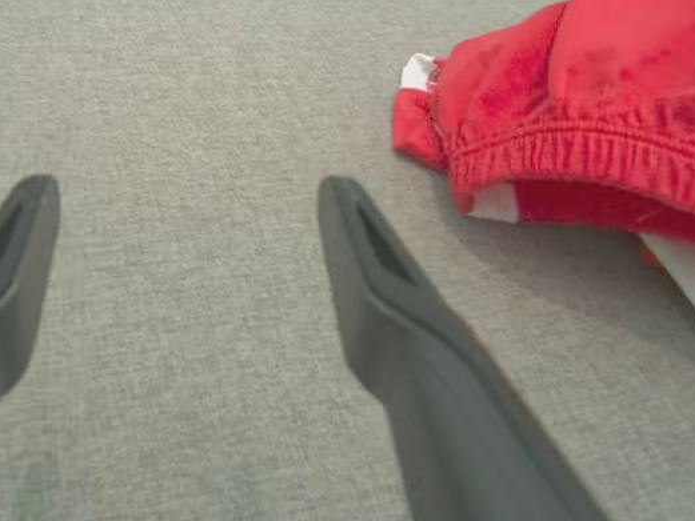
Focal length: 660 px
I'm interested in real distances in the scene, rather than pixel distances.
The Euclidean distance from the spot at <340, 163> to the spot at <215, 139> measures 46 mm.
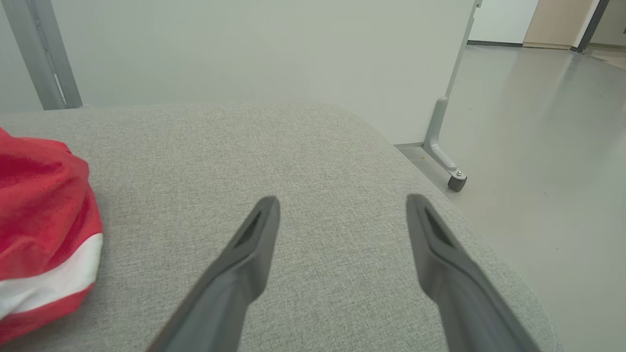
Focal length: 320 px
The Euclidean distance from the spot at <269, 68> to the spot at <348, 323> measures 668 mm.
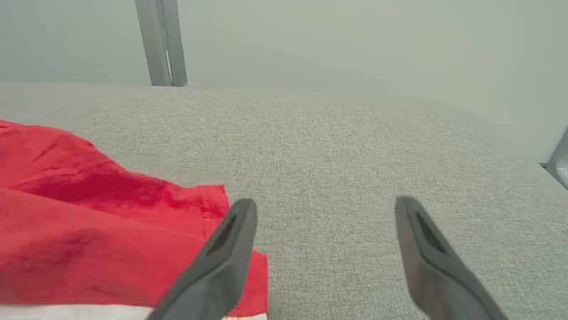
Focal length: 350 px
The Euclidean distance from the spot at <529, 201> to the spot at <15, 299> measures 360 mm.
